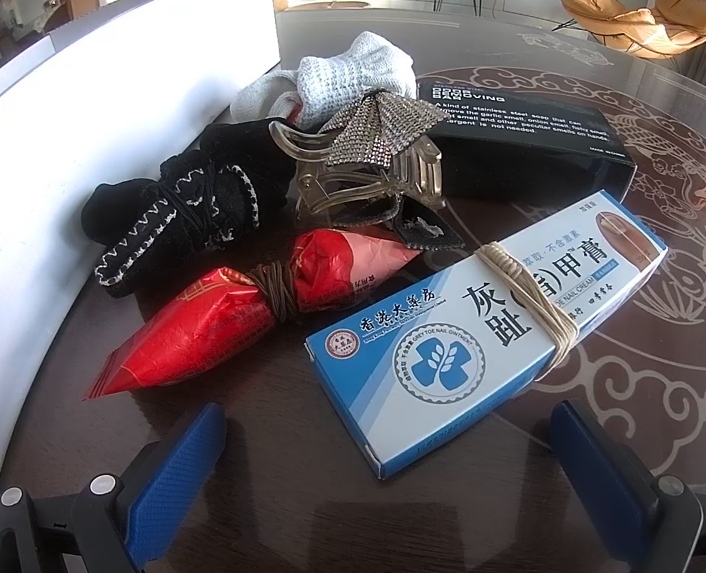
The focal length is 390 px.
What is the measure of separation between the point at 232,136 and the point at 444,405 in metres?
0.12

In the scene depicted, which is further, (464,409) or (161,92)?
(161,92)

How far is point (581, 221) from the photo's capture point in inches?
4.89

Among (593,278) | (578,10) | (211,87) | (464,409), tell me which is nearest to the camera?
(464,409)

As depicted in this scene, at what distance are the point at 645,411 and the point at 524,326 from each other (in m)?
0.06

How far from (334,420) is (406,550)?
0.04 m

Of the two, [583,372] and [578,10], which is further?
[578,10]

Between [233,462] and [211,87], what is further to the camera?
[211,87]

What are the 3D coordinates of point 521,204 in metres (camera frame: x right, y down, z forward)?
(0.077, -0.038, 0.161)

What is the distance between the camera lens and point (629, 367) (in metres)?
0.11

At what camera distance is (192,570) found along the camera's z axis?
0.09m

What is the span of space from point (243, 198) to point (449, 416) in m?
0.10

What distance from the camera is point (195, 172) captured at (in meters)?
0.13

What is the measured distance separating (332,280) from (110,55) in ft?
0.52

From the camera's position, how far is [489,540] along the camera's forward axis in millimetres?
86

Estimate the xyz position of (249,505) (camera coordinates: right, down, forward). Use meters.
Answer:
(-0.032, 0.064, 0.098)

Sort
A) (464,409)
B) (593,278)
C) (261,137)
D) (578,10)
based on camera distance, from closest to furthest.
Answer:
(464,409) → (593,278) → (261,137) → (578,10)

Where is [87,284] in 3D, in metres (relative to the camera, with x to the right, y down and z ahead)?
(-0.130, -0.002, 0.155)

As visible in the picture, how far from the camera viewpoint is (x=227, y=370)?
125 millimetres

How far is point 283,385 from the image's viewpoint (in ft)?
0.40

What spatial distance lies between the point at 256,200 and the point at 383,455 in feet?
0.33

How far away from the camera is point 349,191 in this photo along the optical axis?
0.13m

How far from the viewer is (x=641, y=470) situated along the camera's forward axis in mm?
62
